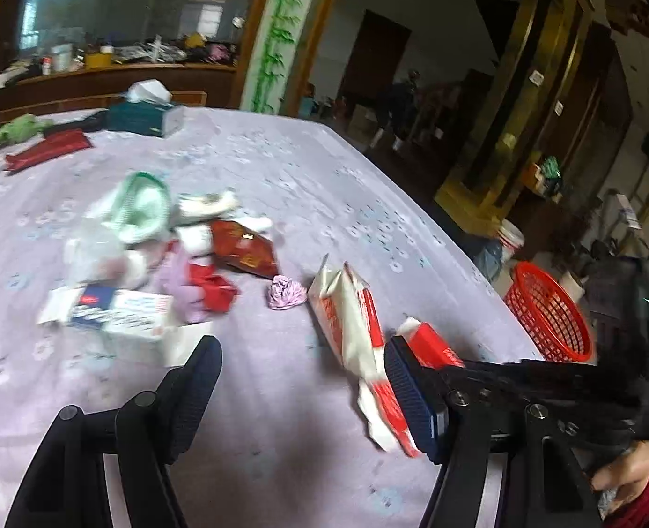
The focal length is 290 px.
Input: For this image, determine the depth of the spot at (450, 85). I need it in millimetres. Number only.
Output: 2654
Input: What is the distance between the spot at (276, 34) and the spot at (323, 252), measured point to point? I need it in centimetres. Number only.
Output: 115.3
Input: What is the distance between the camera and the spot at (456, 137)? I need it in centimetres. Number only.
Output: 292.1
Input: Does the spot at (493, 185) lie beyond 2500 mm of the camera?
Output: no
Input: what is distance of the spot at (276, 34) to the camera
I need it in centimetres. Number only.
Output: 92.5
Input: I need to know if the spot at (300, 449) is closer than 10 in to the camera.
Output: yes
